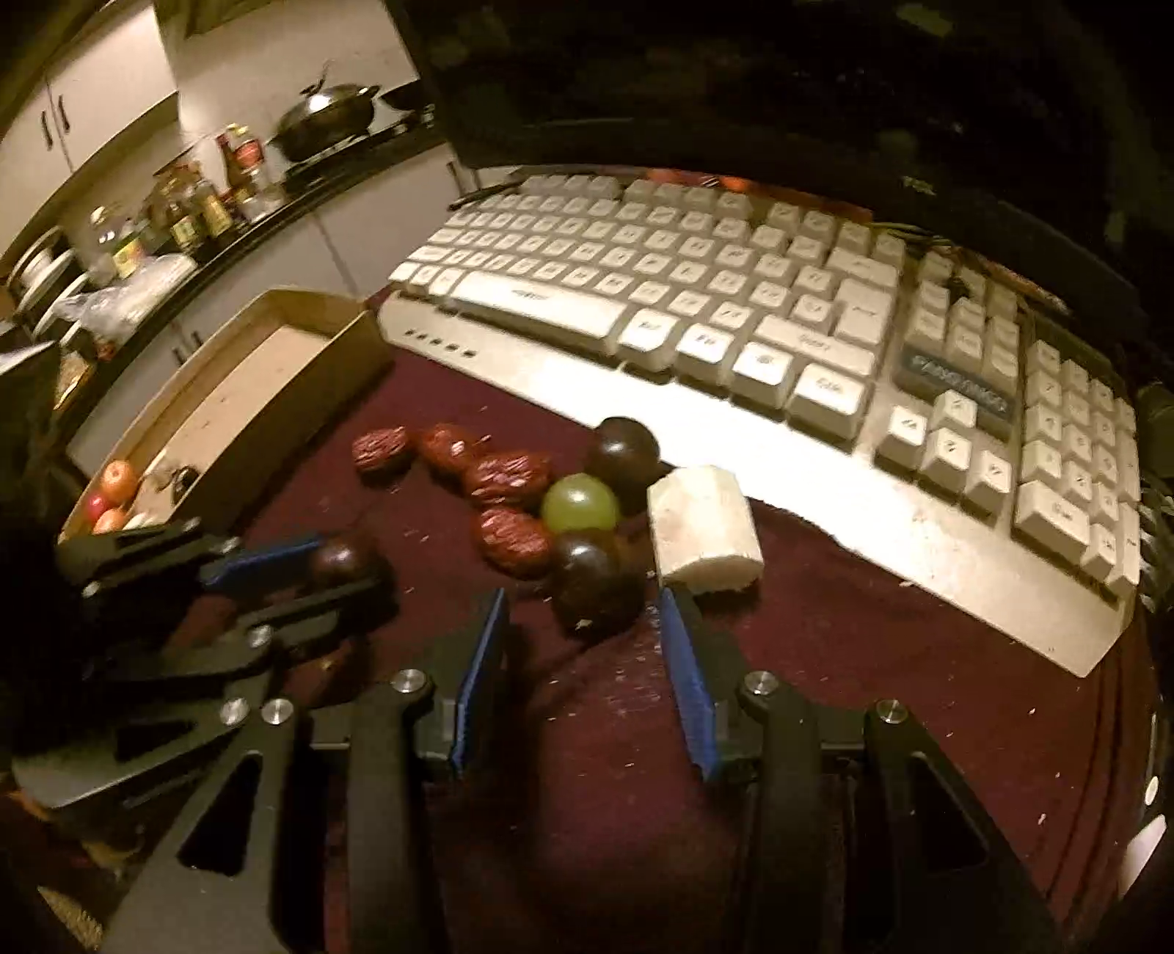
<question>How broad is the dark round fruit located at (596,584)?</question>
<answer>~0.025 m</answer>
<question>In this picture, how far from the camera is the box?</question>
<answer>~0.257 m</answer>
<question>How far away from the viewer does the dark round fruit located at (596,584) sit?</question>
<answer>~0.115 m</answer>
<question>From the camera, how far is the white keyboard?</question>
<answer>~0.115 m</answer>
